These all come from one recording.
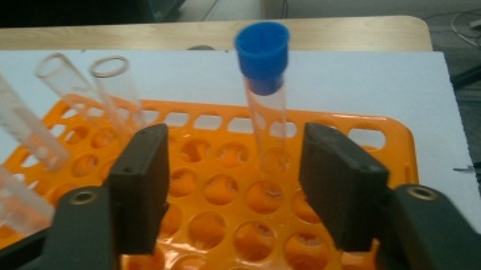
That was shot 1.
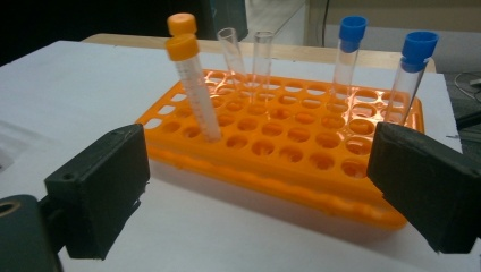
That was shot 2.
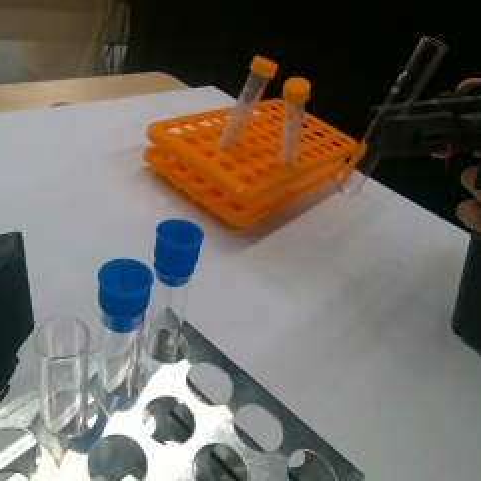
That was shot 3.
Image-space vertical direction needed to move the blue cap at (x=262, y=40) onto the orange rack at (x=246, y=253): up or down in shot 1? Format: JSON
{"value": "down"}
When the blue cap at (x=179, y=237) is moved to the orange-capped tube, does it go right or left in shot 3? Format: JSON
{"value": "right"}
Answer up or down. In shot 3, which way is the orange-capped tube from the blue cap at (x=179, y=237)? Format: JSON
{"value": "up"}
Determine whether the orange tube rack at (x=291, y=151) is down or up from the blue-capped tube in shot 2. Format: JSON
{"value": "down"}
